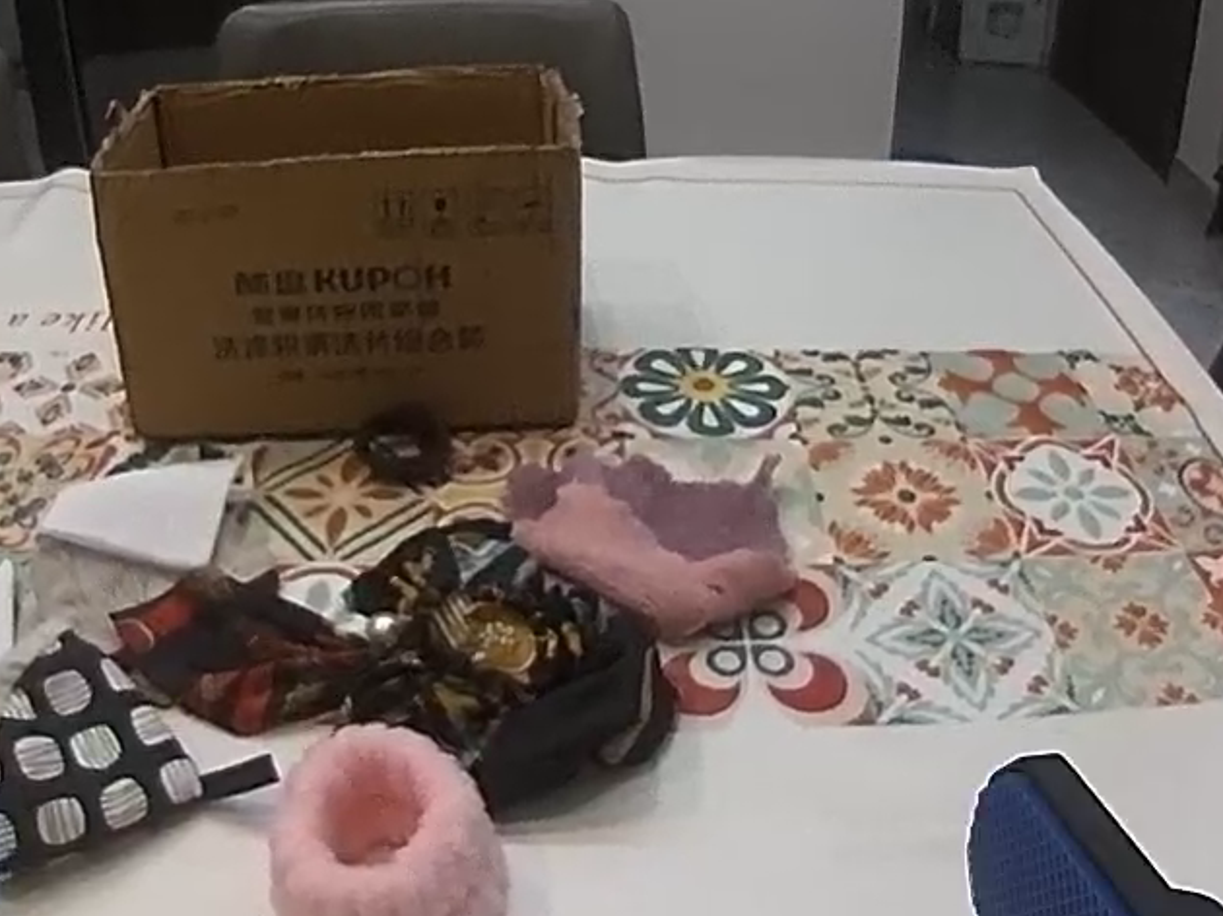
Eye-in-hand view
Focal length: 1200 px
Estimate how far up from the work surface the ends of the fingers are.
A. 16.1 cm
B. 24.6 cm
B. 24.6 cm
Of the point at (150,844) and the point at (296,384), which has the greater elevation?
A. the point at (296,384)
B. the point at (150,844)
A. the point at (296,384)
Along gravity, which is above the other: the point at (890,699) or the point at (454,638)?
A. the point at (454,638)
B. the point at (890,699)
A. the point at (454,638)
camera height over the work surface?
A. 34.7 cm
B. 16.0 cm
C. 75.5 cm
A. 34.7 cm
